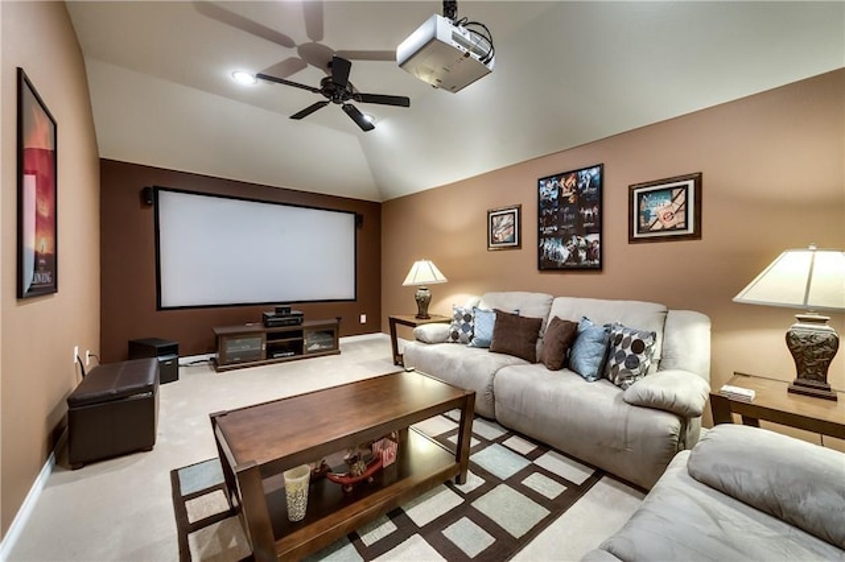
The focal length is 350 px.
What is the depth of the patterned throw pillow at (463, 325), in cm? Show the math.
Edge pixels: (462, 306), (461, 343)
Actual span: about 37.2 cm
Span in the image = sqrt((462 - 461)^2 + (343 - 306)^2) = 37 px
Distance from the camera = focal length * actual span / span in the image = 350 * 37.2 / 37 = 351.9 cm
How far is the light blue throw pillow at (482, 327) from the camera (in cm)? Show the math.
Edge pixels: (485, 308), (480, 348)
Actual span: about 36.9 cm
Span in the image = sqrt((485 - 480)^2 + (348 - 308)^2) = 40 px
Distance from the camera = focal length * actual span / span in the image = 350 * 36.9 / 40 = 322.9 cm
